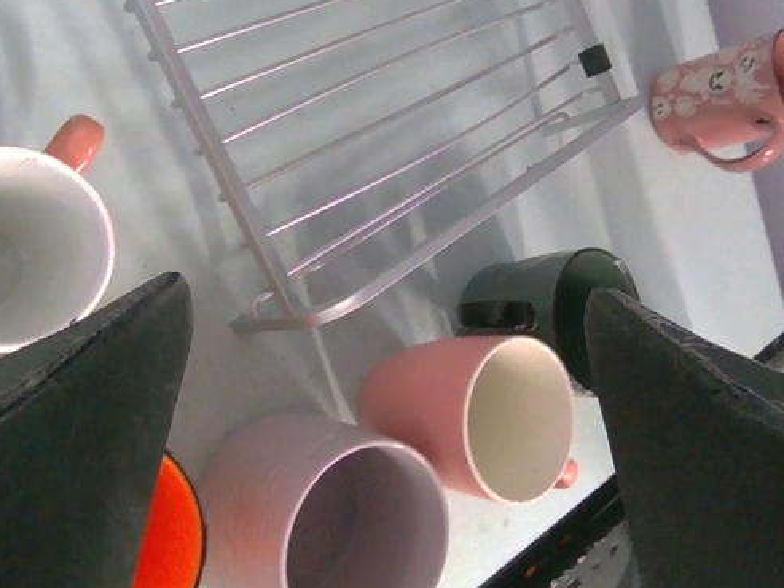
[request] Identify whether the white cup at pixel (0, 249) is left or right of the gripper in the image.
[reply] left
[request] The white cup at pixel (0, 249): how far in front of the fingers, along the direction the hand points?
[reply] 9.9 centimetres
